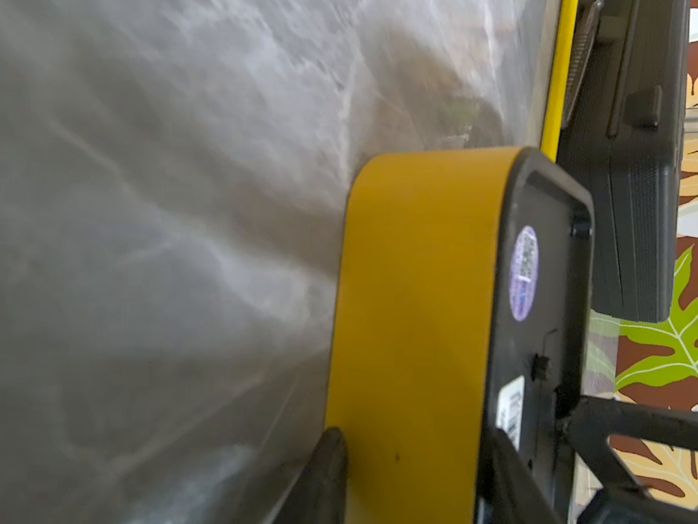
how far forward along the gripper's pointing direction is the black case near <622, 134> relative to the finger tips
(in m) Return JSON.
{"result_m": 0.177}

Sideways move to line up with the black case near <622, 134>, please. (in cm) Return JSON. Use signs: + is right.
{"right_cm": 12.3}

